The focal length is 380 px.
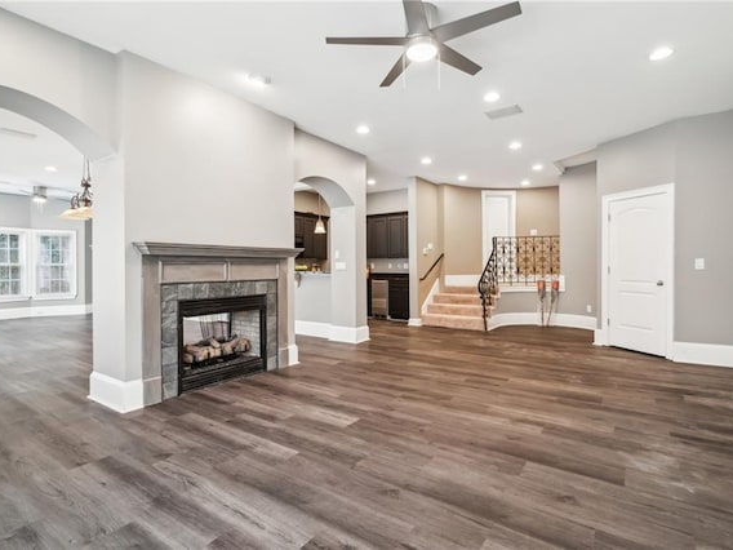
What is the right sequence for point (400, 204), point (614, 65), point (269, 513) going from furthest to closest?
point (400, 204) > point (614, 65) > point (269, 513)

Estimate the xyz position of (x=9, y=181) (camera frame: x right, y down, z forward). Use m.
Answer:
(-7.51, -1.97, 8.18)

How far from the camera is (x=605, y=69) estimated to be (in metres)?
3.51

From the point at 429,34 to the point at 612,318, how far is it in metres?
5.01

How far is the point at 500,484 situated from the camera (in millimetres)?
2079

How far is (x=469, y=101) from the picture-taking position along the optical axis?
4.27 m

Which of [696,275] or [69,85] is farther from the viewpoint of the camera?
[696,275]

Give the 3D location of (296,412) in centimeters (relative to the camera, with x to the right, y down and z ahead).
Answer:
(-59, 116, 321)

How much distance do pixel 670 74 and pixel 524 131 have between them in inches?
70.7

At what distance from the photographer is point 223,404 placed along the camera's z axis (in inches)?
135

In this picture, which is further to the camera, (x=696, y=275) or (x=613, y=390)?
(x=696, y=275)

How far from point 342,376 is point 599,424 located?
2501 millimetres

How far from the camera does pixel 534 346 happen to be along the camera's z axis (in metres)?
5.77

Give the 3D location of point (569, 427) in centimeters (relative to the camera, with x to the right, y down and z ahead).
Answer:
(153, 115, 279)

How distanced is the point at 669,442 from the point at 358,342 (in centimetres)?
418

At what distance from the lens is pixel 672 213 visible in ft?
15.7

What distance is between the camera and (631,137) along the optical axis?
5265mm

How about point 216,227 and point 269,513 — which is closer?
point 269,513

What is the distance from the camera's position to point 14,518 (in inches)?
75.4

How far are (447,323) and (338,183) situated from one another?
12.2ft

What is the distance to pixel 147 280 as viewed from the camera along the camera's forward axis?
3425mm

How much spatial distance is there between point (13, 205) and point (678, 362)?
13.7m

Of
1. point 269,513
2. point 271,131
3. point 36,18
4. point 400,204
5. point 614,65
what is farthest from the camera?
point 400,204
